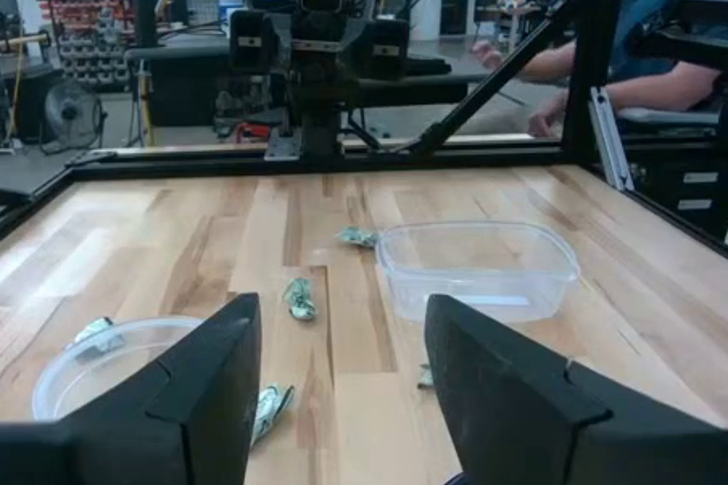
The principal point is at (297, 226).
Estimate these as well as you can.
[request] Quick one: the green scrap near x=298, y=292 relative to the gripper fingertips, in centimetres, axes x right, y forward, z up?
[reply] (-1.0, 31.5, -3.5)
